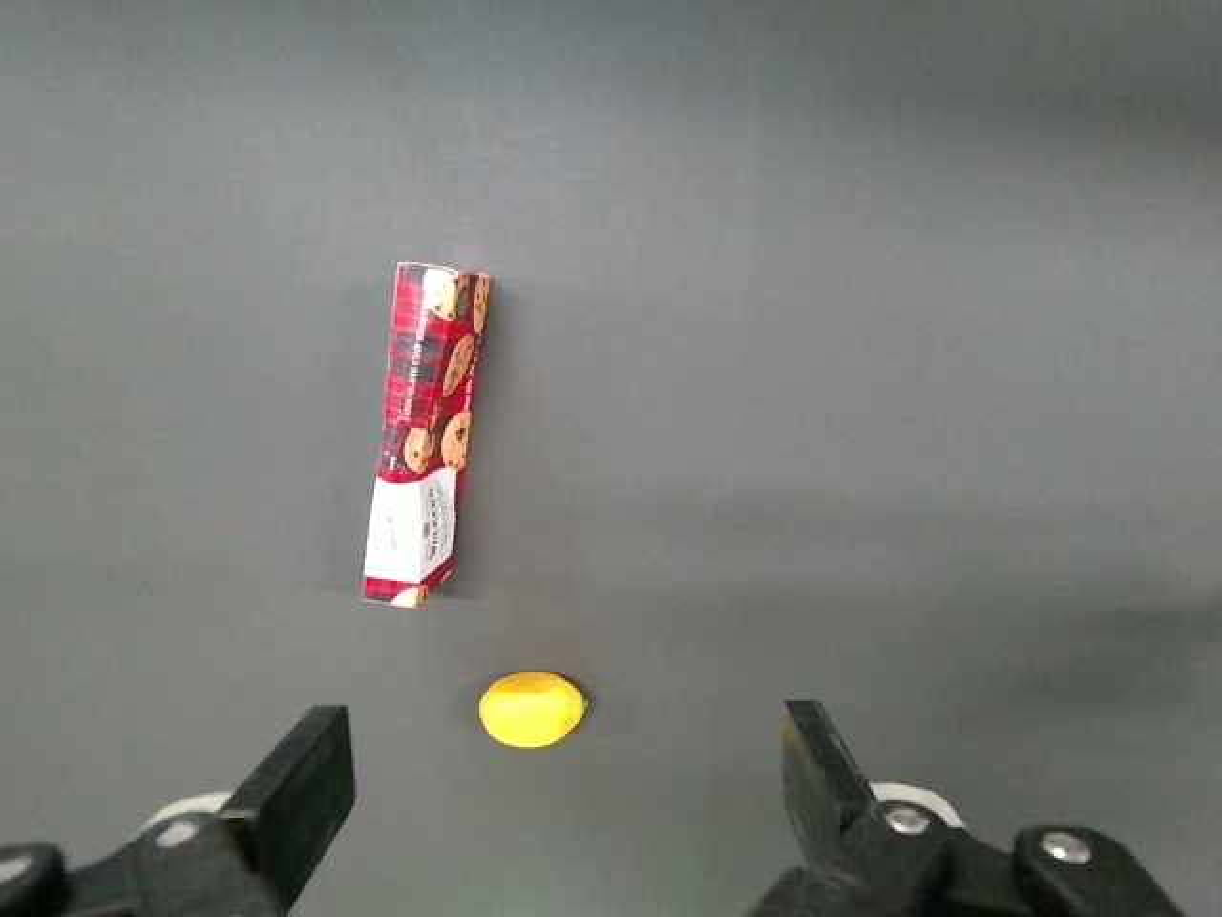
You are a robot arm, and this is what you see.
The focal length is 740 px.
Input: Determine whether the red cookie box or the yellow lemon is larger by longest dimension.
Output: red cookie box
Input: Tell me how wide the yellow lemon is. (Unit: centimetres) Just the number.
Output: 5.7
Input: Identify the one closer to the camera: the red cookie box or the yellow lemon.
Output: red cookie box
